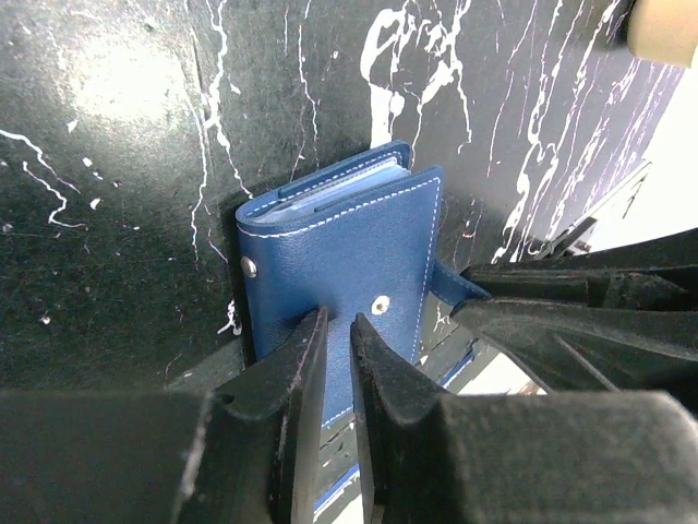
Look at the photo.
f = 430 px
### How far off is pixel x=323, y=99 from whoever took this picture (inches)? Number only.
4.8

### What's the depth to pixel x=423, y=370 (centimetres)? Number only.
32.0

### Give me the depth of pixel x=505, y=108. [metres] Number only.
0.207

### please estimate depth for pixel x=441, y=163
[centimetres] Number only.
18.8

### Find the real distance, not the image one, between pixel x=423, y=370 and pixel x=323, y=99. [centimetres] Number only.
24.4

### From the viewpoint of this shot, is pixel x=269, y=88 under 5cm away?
No

